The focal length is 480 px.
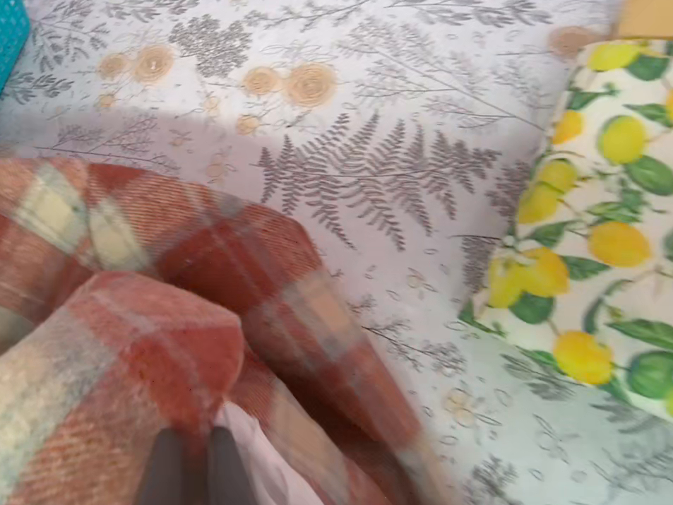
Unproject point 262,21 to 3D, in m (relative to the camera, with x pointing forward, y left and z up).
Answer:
(0.398, 0.064, 0.189)

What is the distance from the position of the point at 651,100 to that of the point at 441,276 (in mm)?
133

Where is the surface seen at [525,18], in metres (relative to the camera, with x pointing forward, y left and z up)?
(0.383, -0.131, 0.162)

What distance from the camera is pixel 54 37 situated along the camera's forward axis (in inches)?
16.13

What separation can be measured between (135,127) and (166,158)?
0.147ft

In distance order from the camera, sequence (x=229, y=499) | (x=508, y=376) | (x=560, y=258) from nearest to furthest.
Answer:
(x=229, y=499) < (x=560, y=258) < (x=508, y=376)

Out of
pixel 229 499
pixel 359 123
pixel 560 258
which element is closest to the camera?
pixel 229 499

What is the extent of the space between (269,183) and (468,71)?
0.16 metres

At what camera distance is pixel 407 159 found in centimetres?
35.1

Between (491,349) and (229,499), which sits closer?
(229,499)

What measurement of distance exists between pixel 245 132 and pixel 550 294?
0.709 feet

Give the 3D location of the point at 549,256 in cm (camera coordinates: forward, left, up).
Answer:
(28.4, -10.0, 0.1)

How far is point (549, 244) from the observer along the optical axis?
0.935 ft

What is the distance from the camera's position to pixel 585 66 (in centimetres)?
31.0

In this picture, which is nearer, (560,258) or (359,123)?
(560,258)

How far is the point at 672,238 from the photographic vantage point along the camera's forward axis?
28.0 centimetres

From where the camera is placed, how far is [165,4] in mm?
414

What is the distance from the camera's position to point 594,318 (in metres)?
0.28

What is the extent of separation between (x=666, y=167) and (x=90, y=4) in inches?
18.41

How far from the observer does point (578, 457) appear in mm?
297

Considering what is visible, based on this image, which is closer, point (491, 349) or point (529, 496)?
point (529, 496)

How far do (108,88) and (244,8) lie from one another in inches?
5.62

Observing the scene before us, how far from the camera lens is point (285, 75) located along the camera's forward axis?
379mm
